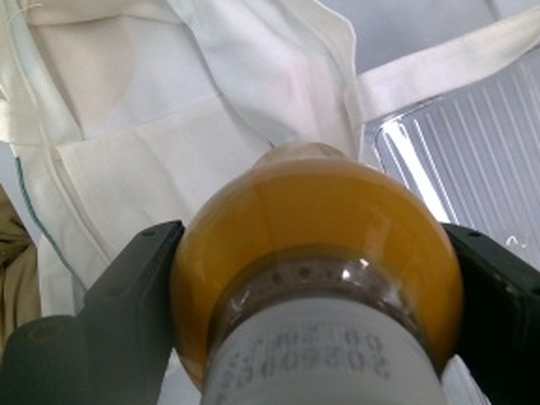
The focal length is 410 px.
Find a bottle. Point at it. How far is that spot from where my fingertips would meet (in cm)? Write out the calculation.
Where the fingertips would meet: pixel (301, 248), depth ≈ 11.2 cm
Bottle: pixel (315, 276), depth ≈ 6.9 cm
Ahead = object depth - fingertip depth = 6.9 - 11.2 = -4.3 cm
Right of the fingertips ≈ -0.1 cm
Down from the fingertips ≈ 0.2 cm
Straight-line distance = sqrt(ahead^2 + right^2 + down^2) = sqrt((-4.3)^2 + (-0.1)^2 + 0.2^2) = 4.3 cm
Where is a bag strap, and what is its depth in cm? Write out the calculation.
Position in the image: (456, 62)
Edge pixels: (449, 42), (466, 86)
Size in the image = sqrt((466 - 449)^2 + (86 - 42)^2) = 47 px
Real size ≈ 2.3 cm
Depth = focal length * real size / size in the image = 410 * 2.3 / 47 = 20.1 cm
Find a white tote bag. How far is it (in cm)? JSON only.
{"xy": [145, 94], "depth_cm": 30.1}
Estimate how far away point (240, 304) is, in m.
0.070
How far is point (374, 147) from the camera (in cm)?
29.7
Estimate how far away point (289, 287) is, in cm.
6.8
